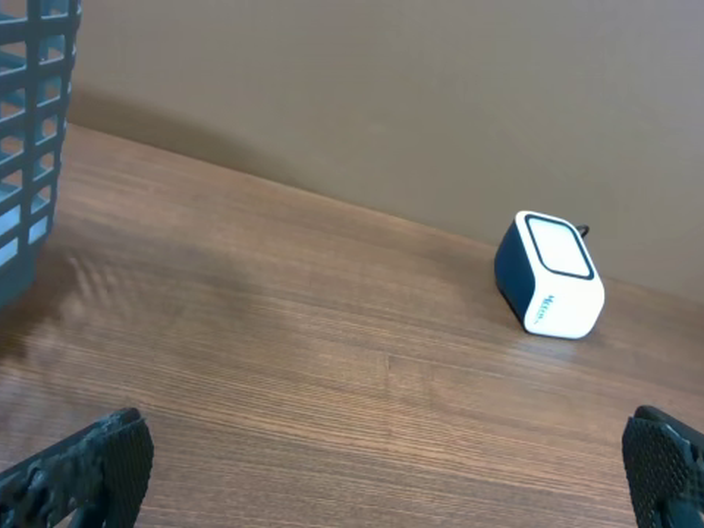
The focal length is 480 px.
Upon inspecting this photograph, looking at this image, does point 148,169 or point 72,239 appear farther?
point 148,169

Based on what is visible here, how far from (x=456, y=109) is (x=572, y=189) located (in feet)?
0.632

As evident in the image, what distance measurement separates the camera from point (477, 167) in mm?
602

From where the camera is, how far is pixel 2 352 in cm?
29.8

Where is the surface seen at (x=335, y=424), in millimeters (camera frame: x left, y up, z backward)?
(11, -106, -317)

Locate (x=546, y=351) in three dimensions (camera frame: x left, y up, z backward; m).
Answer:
(-0.195, -0.087, -0.461)

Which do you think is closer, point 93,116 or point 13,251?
point 13,251

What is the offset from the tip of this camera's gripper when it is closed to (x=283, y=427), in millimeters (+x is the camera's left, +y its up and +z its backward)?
(49, -69, -210)

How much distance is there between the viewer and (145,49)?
0.555 meters

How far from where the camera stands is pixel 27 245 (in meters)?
0.317

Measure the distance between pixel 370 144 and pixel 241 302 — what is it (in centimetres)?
29.1

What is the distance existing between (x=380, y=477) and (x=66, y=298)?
0.250 metres

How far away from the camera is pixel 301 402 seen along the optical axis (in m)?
0.326

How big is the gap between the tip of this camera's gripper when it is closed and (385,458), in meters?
0.228

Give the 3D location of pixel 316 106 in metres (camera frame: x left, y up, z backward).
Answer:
(0.042, 0.189, -0.576)

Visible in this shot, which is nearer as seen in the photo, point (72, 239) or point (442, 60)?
point (72, 239)

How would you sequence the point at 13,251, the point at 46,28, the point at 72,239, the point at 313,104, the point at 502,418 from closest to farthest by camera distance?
the point at 46,28 → the point at 13,251 → the point at 502,418 → the point at 72,239 → the point at 313,104

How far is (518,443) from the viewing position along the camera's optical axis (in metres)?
0.344

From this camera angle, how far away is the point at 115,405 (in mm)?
287

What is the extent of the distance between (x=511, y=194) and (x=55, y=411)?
0.538 metres

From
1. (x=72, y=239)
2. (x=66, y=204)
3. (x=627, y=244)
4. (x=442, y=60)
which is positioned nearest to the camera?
(x=72, y=239)

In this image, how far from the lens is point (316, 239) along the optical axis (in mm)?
523

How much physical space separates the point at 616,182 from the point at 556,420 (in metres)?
0.371

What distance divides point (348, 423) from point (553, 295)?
0.841 ft

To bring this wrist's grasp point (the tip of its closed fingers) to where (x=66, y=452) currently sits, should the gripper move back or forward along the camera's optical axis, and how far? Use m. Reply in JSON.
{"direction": "back", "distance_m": 0.018}

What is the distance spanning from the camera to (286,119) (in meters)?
0.587

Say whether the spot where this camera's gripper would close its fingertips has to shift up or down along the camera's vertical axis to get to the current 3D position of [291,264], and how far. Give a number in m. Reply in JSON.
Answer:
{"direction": "up", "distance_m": 0.033}
